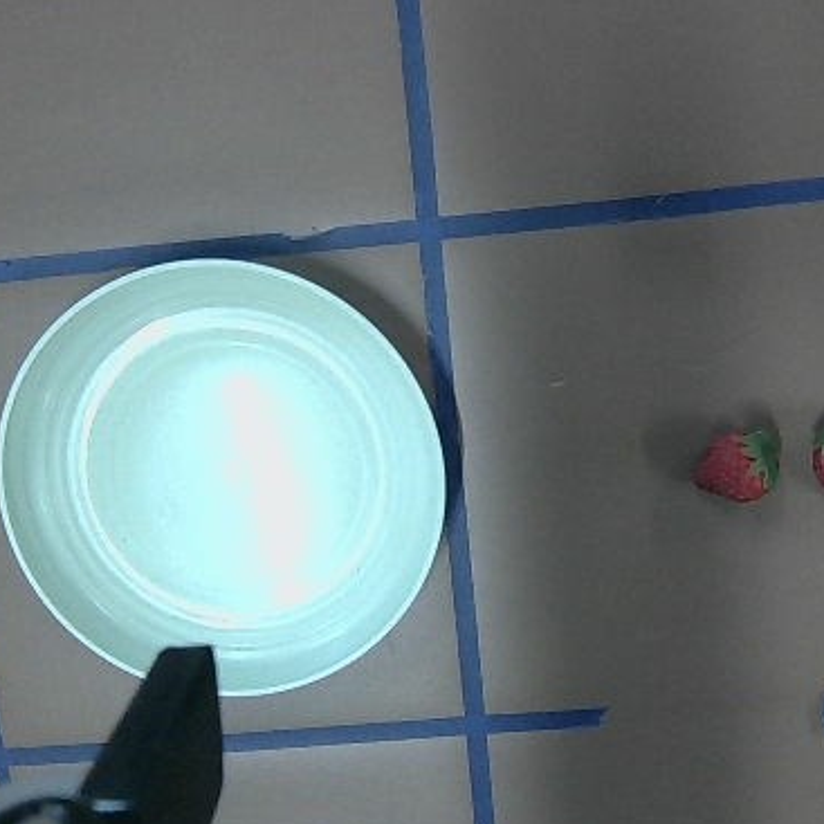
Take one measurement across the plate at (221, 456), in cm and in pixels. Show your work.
Physical span ≈ 19.4 cm
Edges: (1, 428), (441, 521)
Apparent span = √((441 - 1)² + (521 - 428)²) = 450 px
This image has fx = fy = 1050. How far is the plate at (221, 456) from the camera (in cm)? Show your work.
Distance from the camera = focal length × physical span / apparent span = 1050 × 19.4 / 450 = 45.3 cm
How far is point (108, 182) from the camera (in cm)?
45.0
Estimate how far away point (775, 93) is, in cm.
43.2
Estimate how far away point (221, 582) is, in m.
0.483
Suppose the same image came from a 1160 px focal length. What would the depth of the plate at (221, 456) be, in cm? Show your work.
Distance from the camera = focal length × physical span / apparent span = 1160 × 19.4 / 450 = 50.0 cm
